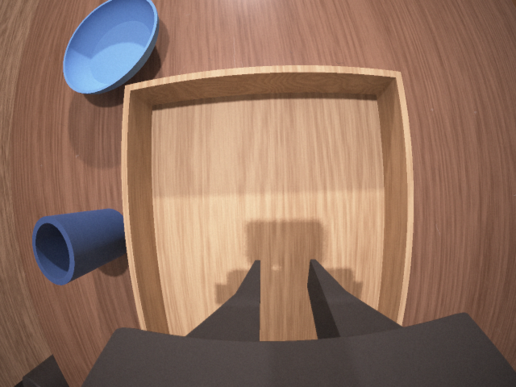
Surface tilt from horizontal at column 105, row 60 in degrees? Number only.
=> 0
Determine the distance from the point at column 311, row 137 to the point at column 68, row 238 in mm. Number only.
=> 175
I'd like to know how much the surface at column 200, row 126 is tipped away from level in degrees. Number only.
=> 0
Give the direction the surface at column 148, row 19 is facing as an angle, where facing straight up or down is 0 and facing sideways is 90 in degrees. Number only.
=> 47
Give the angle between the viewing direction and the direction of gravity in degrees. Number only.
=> 4
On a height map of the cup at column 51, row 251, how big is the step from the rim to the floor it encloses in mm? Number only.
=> 65
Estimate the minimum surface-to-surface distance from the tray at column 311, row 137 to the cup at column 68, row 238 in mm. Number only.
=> 21
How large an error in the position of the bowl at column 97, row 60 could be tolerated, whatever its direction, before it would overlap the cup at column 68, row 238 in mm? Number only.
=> 93
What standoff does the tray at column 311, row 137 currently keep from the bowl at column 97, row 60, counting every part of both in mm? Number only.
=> 17
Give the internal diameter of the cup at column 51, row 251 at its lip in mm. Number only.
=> 37
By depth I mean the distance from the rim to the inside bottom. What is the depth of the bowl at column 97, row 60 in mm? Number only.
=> 23
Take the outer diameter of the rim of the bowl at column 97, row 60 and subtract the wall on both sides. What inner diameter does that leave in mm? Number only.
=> 96
